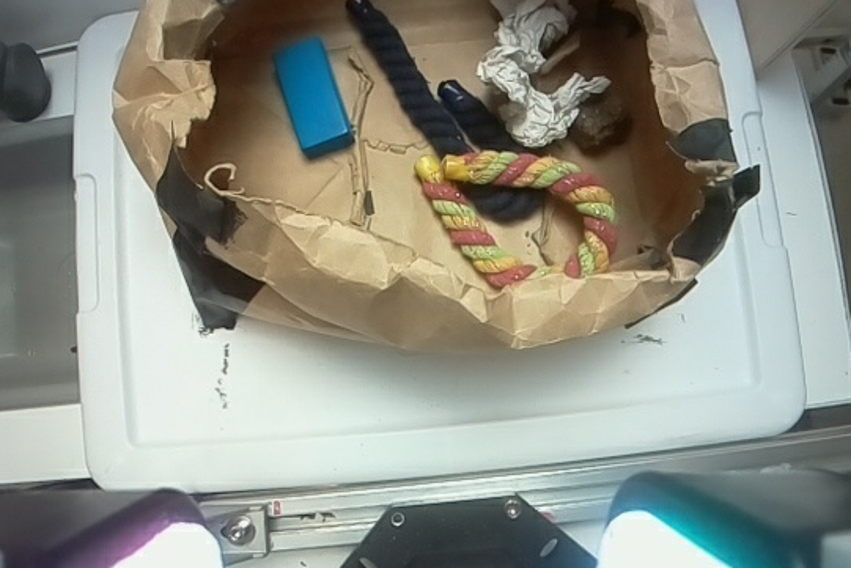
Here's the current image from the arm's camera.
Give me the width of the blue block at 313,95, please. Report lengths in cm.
Approximately 3.2 cm.
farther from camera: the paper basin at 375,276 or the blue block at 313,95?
The blue block.
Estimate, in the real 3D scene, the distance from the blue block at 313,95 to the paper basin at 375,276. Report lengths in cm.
Approximately 15.6 cm.
